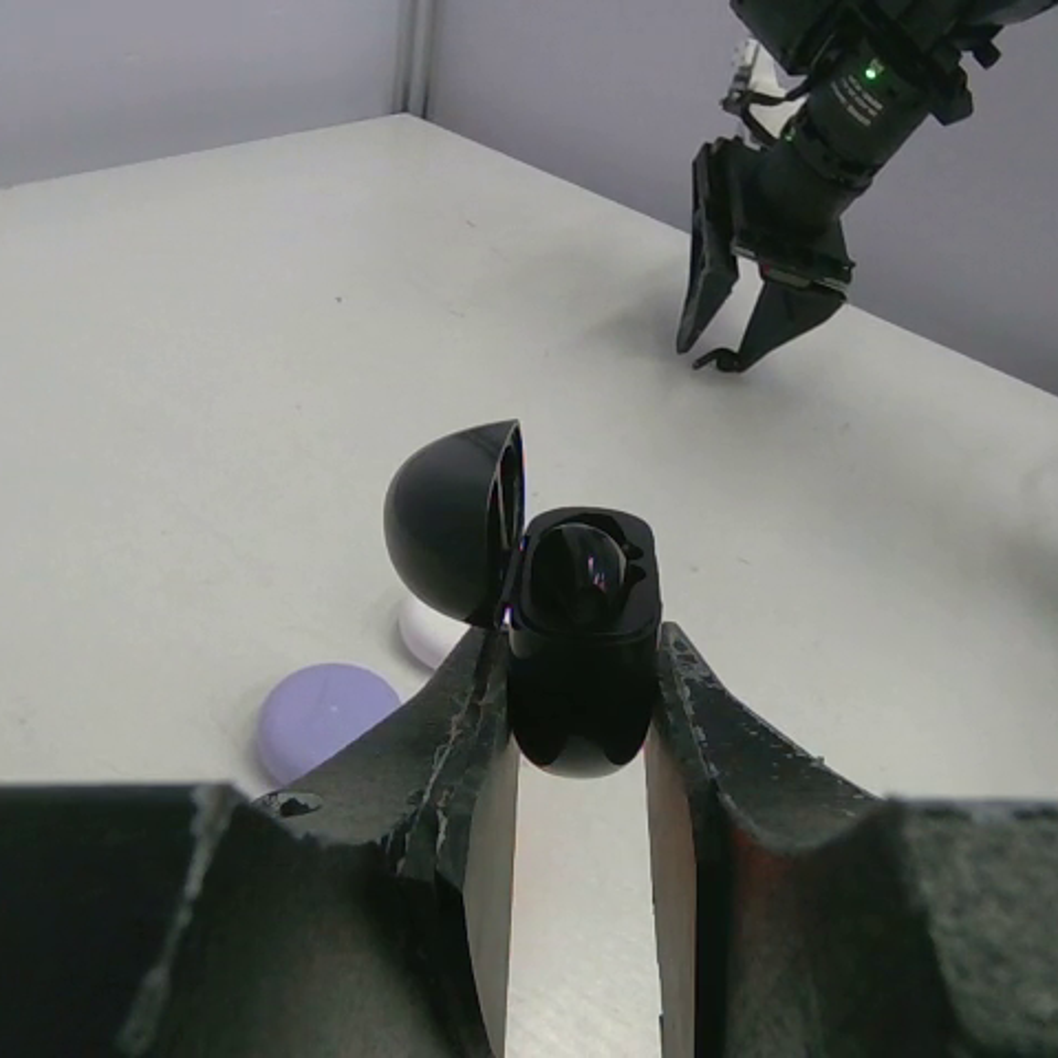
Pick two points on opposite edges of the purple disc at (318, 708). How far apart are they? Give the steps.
Physical span ~ 4.5 cm
Edges: (258, 751), (370, 673)
Span in pixels = sqrt((370 - 258)**2 + (751 - 673)**2) = 136 px
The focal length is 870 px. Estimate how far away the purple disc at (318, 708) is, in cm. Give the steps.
Distance = focal length * physical span / span in pixels = 870 * 4.5 / 136 = 28.8 cm
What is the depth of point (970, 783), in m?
0.353
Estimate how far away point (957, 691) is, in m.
0.393
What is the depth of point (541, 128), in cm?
82.3
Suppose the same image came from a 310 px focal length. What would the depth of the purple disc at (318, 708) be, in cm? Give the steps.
Distance = focal length * physical span / span in pixels = 310 * 4.5 / 136 = 10.3 cm
